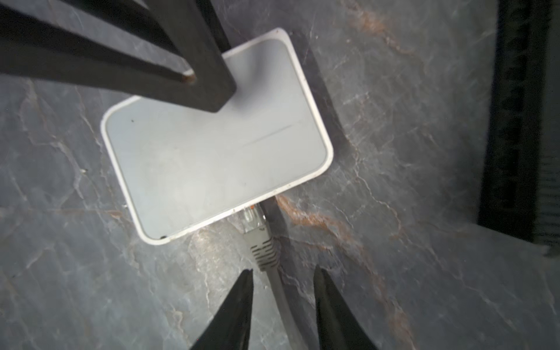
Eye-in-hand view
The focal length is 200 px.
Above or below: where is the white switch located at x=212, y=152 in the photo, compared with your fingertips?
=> Above
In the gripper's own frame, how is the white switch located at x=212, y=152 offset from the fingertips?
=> Left: 3.3 centimetres, then up: 5.1 centimetres, then forward: 2.7 centimetres
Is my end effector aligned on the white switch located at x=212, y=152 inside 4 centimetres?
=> No
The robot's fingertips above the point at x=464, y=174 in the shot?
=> No
